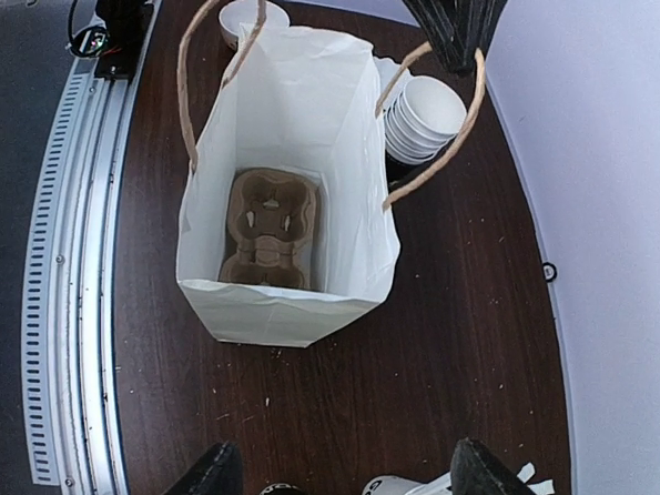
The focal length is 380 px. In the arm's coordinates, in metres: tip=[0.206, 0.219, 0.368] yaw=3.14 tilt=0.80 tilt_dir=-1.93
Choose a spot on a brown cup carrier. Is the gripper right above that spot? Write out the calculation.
Brown cup carrier: at (272, 213)
Spot straight below the gripper: (243, 404)
Offset right in the picture ≈ 0.020 m
Offset up in the picture ≈ 0.220 m
Picture right, in the arm's axes = (cos(yaw), sin(yaw)) = (cos(3.14), sin(3.14)) = (-1.000, 0.002)
Picture up, in the arm's axes = (-sin(yaw), cos(yaw)) = (-0.002, -1.000)
Move = offset right × picture right + offset up × picture up = 0.020 × (-1.000, 0.002) + 0.220 × (-0.002, -1.000) = (-0.020, -0.220) m
Target = tip + move = (0.206, 0.219) + (-0.020, -0.220) = (0.186, -0.001) m
Length of the move = √((-0.020)² + (-0.220)²) = 0.221 m
Lined up (within 0.02 m)? 0.221 ≥ 0.02, so no
